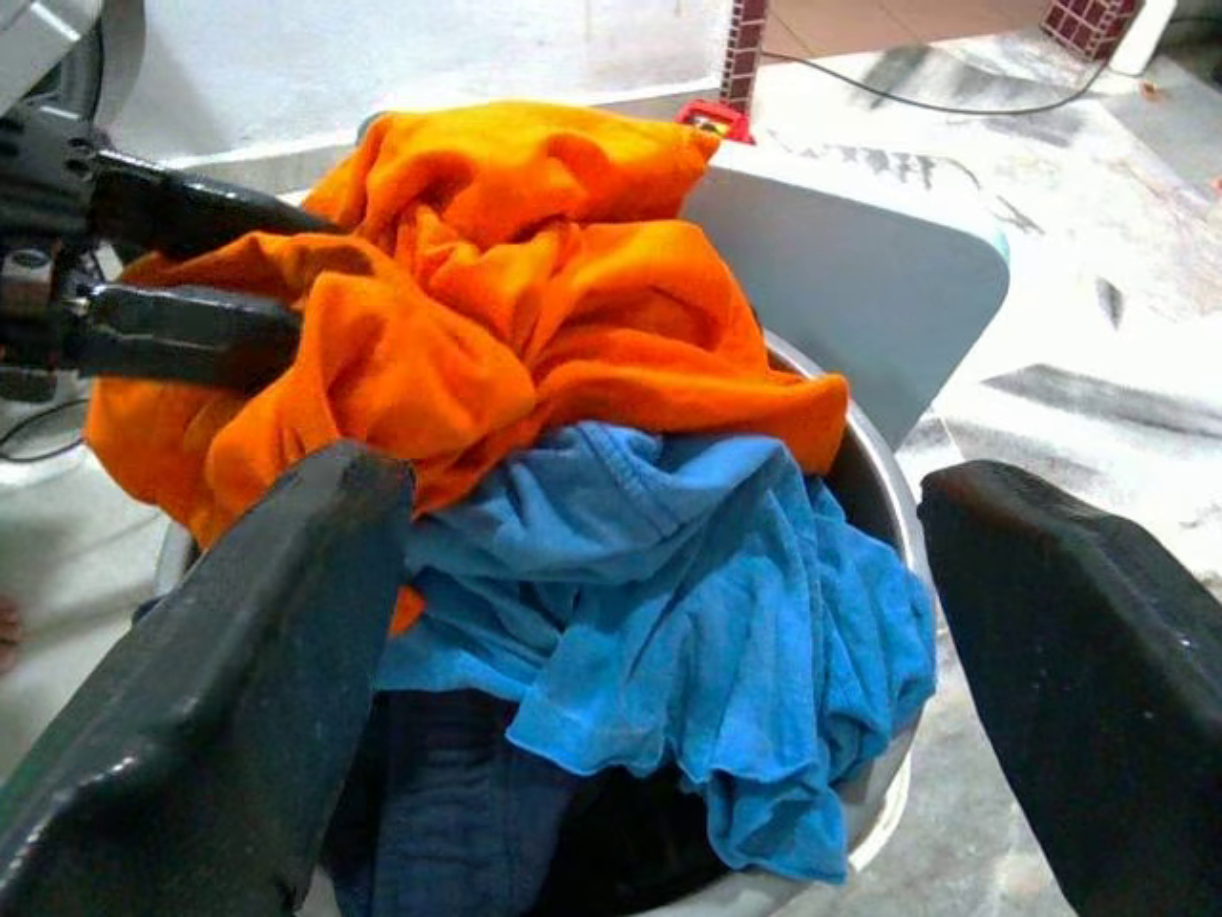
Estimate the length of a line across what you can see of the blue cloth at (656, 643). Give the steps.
Physical span ≈ 12.2 cm
Edge pixels: (591, 773), (762, 437)
Span in the image = √((762 − 591)² + (773 − 437)²) = 377 px
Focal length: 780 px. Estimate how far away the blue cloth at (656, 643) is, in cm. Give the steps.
Depth = focal length × physical span ÷ span in the image = 780 × 12.2 ÷ 377 = 25.2 cm
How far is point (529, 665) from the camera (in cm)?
25.3
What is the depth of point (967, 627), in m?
0.093
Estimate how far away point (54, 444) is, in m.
1.049
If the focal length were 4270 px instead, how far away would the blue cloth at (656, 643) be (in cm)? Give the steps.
Depth = focal length × physical span ÷ span in the image = 4270 × 12.2 ÷ 377 = 138.2 cm
